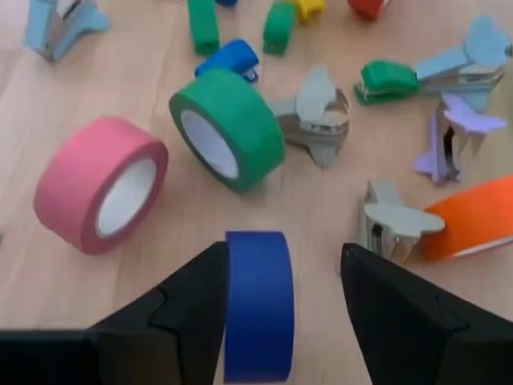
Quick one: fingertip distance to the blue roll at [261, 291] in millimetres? 29 millimeters
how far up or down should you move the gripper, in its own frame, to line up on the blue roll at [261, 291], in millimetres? 23 millimeters down
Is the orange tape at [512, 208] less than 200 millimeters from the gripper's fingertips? yes
